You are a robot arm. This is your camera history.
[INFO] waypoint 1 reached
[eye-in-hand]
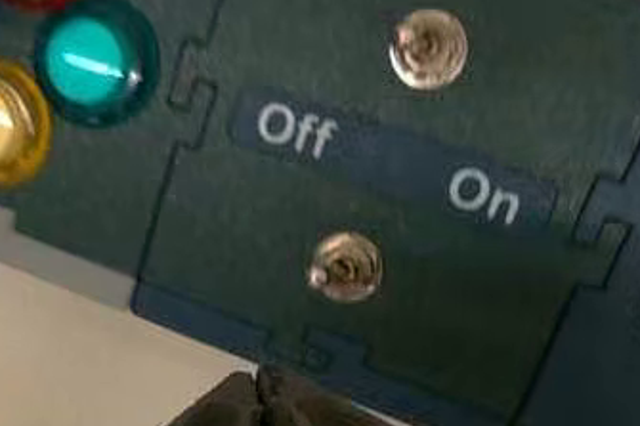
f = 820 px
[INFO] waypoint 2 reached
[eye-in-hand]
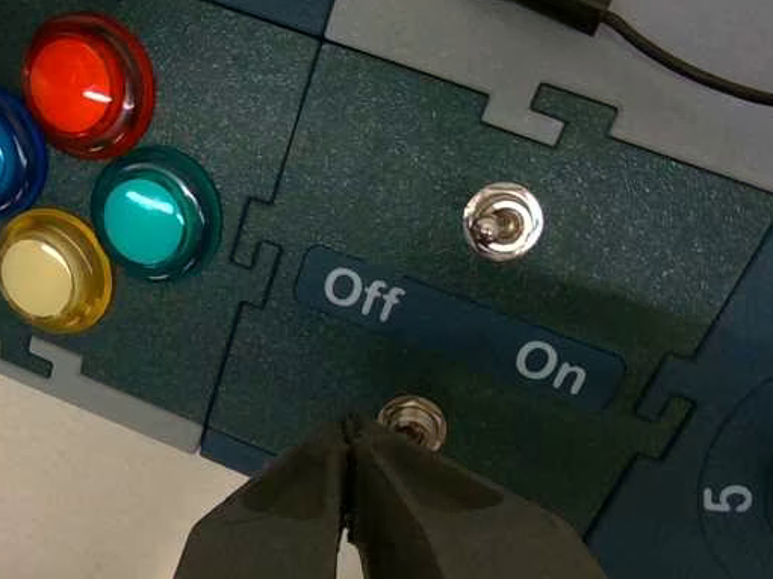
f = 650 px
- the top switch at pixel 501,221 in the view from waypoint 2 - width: 1.7cm
